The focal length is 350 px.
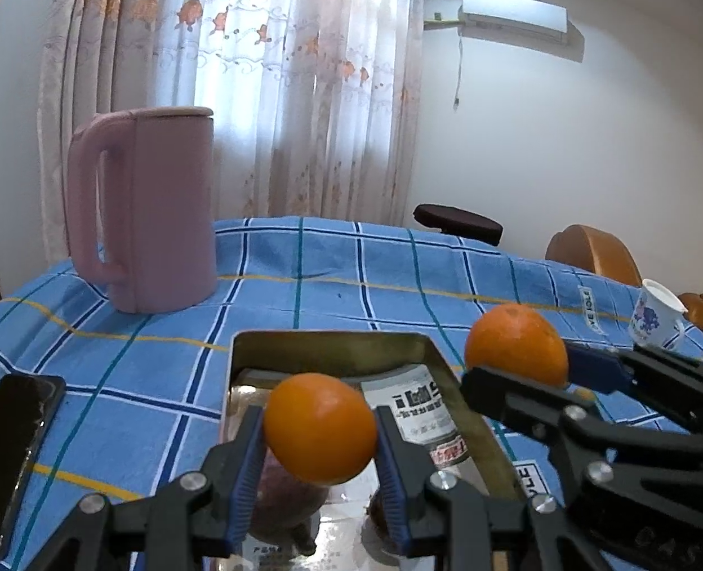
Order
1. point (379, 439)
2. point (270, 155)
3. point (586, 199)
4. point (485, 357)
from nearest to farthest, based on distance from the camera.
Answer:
point (379, 439)
point (485, 357)
point (270, 155)
point (586, 199)

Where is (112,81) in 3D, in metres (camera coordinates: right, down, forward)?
(-0.604, -0.574, 0.632)

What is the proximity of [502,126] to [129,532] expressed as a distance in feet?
9.16

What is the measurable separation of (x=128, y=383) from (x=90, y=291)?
17.9cm

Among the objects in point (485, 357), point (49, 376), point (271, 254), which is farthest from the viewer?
point (271, 254)

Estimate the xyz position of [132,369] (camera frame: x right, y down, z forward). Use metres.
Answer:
(-0.177, 0.064, 0.232)

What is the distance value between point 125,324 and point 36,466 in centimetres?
18.4

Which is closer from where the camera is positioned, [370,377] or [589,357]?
[589,357]

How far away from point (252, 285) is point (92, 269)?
0.19m

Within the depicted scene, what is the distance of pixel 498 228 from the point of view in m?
2.08

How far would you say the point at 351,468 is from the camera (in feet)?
0.30

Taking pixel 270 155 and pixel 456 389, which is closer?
pixel 456 389

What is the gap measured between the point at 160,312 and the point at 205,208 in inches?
4.77

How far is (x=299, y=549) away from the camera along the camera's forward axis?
13.4cm

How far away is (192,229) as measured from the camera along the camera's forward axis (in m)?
0.33

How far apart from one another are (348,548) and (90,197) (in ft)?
1.04

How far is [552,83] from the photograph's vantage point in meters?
1.93

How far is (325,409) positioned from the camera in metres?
0.10

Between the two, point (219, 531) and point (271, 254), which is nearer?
point (219, 531)

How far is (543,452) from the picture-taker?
215 mm

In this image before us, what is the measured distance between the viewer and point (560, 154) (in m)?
2.10

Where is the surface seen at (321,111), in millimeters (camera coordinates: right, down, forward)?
(-119, -801, 1435)

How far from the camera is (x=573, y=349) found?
13.1 centimetres
